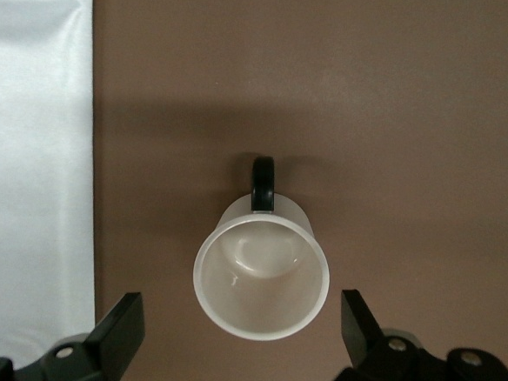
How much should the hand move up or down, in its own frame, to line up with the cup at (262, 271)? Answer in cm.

Go 5.1 cm down.

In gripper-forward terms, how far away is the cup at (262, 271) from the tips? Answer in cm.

15.0 cm along the approach axis.

